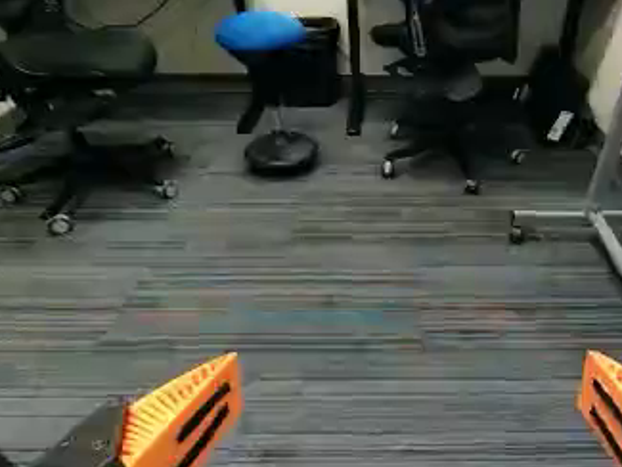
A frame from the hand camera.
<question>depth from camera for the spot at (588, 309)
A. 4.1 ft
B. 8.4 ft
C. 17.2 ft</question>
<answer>A</answer>
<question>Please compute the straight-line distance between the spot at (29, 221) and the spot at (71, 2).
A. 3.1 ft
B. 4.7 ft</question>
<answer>B</answer>
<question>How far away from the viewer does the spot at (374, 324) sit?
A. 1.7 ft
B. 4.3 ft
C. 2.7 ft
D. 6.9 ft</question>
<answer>B</answer>
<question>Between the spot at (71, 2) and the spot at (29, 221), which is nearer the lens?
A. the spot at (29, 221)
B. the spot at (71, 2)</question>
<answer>A</answer>
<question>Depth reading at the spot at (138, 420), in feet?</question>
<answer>0.5 ft</answer>
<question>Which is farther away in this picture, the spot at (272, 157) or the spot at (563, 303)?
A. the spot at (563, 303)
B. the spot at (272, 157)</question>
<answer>B</answer>
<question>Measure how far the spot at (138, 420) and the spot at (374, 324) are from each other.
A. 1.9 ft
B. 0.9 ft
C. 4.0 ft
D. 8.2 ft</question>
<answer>C</answer>
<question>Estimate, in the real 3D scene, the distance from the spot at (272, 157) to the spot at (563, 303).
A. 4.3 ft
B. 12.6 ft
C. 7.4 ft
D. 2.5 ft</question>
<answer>A</answer>
